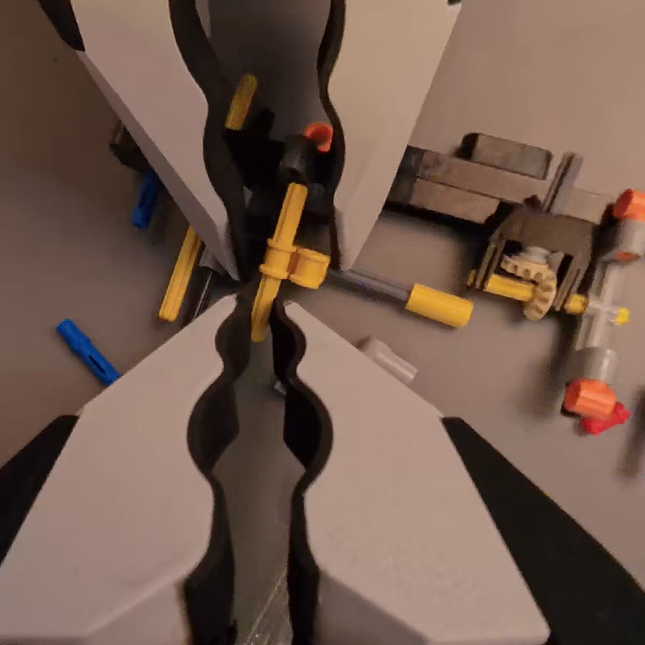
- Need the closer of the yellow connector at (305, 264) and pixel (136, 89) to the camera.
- pixel (136, 89)
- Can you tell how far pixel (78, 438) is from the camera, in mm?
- 85 mm, roughly.
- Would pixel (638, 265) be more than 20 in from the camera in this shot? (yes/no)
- No
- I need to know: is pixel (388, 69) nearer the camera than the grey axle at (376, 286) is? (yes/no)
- Yes
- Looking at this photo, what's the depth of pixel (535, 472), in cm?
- It's about 16.1 cm away.
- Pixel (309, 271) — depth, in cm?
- It's roughly 14.6 cm from the lens.
